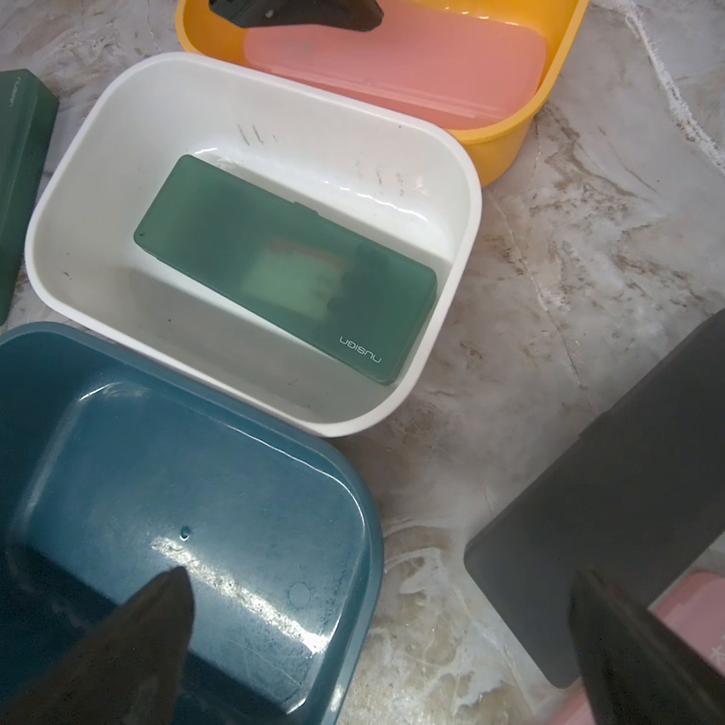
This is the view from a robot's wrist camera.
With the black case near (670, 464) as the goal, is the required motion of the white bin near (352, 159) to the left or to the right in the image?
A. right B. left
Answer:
A
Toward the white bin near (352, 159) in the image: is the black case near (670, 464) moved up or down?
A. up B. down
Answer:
A
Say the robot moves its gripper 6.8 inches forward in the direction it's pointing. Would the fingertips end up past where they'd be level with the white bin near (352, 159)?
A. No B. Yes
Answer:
A
